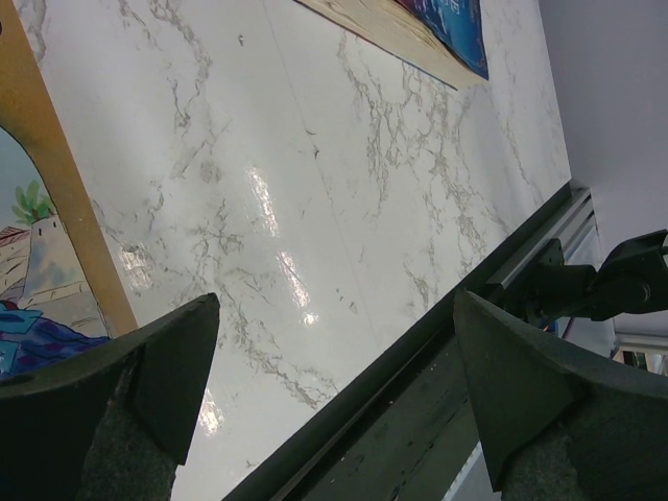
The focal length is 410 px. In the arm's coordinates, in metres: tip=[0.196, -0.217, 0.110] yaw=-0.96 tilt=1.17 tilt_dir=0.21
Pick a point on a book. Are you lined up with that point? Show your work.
Book: at (434, 36)
Spot straight below the gripper: (212, 304)
Gap right in the picture ≈ 0.157 m
Gap up in the picture ≈ 0.210 m
Picture right, in the arm's axes = (cos(yaw), sin(yaw)) = (cos(-0.96), sin(-0.96)) = (0.574, -0.819)
Picture up, in the arm's axes = (-sin(yaw), cos(yaw)) = (0.819, 0.574)
Move = gap right × picture right + gap up × picture up = 0.157 × (0.574, -0.819) + 0.210 × (0.819, 0.574) = (0.262, -0.008) m
Goal = tip + move = (0.196, -0.217) + (0.262, -0.008) = (0.458, -0.225) m
Length of the move = √(0.262² + (-0.008)²) = 0.262 m
Lined up (within 0.02 m)? 0.262 ≥ 0.02, so no
